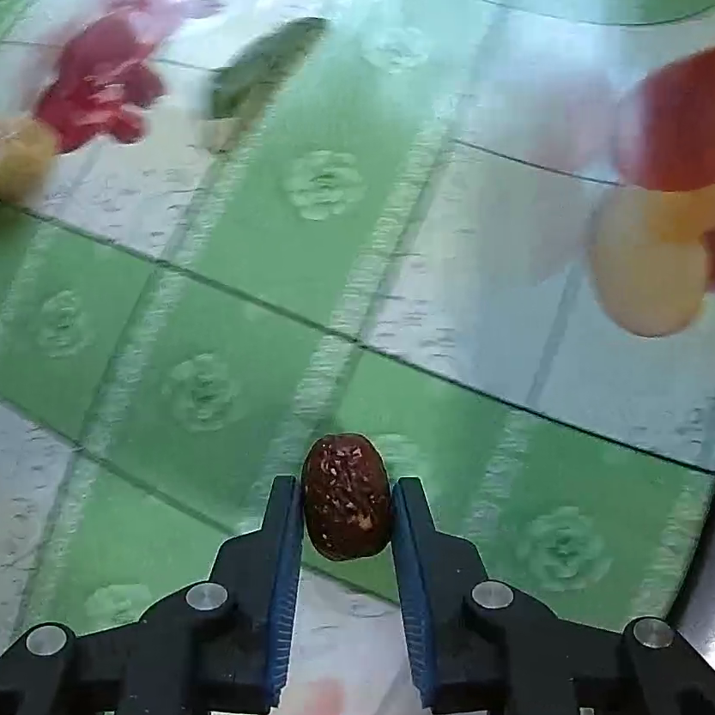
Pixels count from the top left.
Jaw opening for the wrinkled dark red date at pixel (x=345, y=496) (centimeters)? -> ~1.9 centimeters.
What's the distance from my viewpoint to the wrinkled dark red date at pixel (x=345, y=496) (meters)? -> ~0.111 meters.
